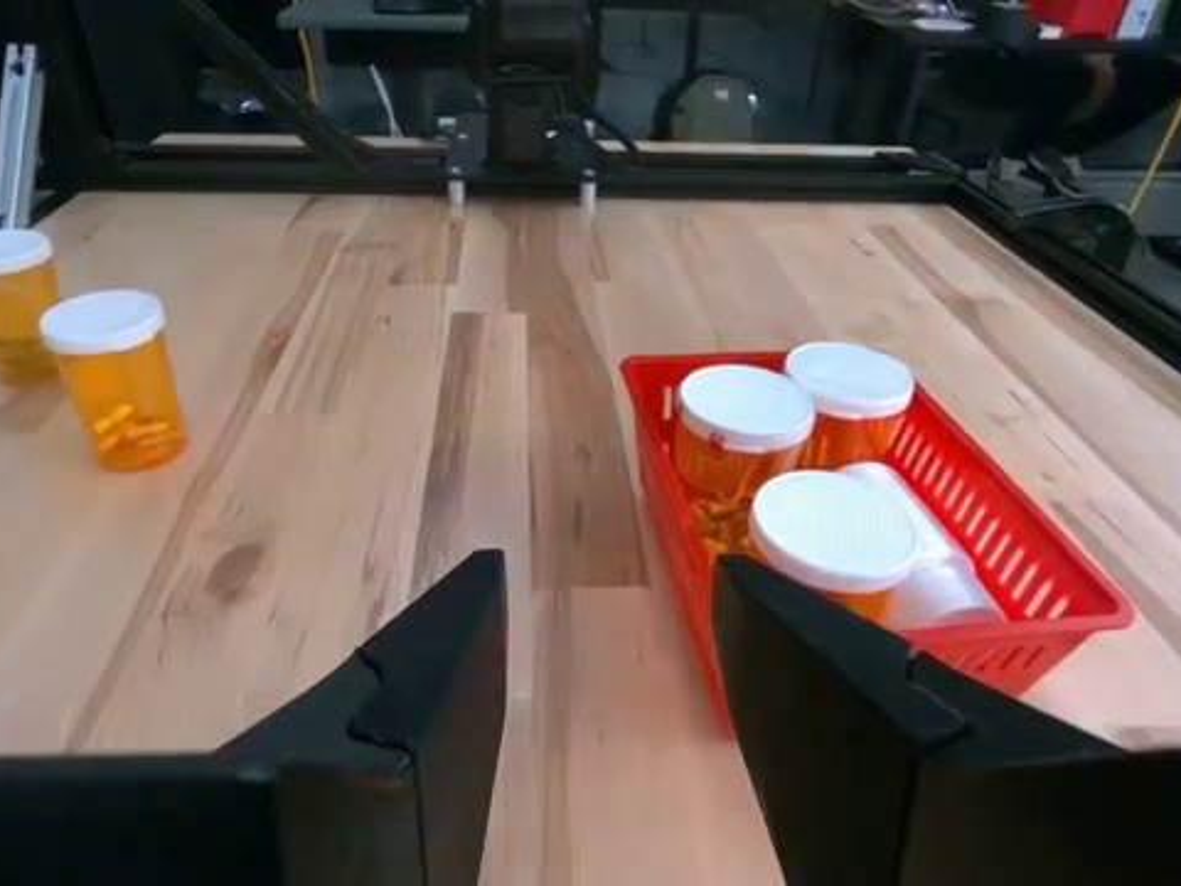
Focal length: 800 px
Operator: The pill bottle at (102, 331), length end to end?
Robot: 2.9 in
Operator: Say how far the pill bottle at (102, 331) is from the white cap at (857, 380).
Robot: 11.3 in
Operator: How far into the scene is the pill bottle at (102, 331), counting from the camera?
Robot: 12.2 in
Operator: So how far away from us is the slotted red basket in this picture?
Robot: 8.9 in
